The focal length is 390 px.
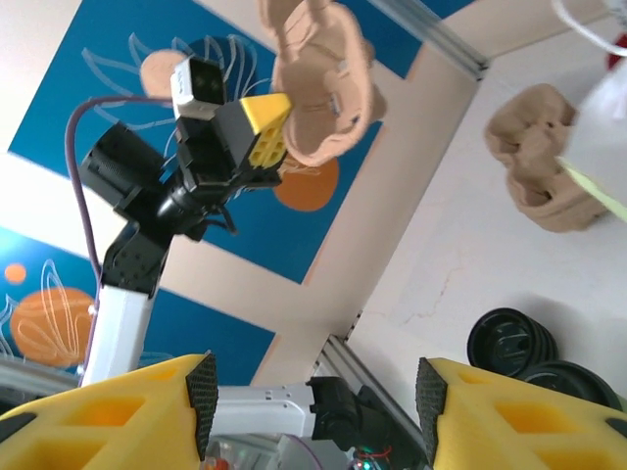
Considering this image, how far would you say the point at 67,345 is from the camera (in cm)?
74.5

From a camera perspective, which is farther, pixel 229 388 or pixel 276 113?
pixel 229 388

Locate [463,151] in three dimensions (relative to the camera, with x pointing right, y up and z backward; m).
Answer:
(0.309, 0.170, -0.779)

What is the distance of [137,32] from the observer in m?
0.704

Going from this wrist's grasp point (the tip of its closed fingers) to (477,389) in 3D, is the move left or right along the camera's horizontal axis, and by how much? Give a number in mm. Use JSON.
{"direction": "right", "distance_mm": 30}

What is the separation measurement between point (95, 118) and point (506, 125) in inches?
27.80

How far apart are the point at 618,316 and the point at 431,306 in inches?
11.28

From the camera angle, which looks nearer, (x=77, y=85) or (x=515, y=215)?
(x=515, y=215)

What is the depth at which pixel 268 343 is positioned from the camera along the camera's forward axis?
87.5cm

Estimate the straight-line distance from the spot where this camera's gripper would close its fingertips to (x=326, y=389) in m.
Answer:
0.524

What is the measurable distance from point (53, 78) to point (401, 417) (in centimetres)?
82.5

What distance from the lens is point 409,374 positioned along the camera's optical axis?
0.635 meters

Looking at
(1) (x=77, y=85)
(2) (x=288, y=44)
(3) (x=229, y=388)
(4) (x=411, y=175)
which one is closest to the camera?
(2) (x=288, y=44)

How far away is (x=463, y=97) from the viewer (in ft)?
3.046

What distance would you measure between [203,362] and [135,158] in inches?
13.48

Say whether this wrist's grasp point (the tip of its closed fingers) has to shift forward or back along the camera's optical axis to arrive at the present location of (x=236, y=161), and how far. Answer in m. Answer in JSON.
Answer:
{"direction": "forward", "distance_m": 0.232}

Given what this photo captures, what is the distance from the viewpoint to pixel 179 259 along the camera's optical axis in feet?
2.591

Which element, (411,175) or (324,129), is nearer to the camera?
(324,129)

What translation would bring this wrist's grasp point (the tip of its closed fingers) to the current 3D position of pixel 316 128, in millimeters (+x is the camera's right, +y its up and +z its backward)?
(3, 122, -224)

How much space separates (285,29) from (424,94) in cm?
67.9

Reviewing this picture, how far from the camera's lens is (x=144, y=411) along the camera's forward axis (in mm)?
66

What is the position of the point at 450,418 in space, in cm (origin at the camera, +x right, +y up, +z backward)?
(2.7, -3.6, -7.4)

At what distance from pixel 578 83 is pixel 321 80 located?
19.76 inches

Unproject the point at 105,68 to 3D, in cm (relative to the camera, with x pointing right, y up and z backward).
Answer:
(-37.7, 30.5, -69.7)

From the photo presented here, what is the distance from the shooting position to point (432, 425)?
0.084 metres

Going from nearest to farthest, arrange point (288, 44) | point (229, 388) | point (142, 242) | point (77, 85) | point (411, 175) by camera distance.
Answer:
point (288, 44), point (142, 242), point (229, 388), point (77, 85), point (411, 175)

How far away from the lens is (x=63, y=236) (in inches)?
28.22
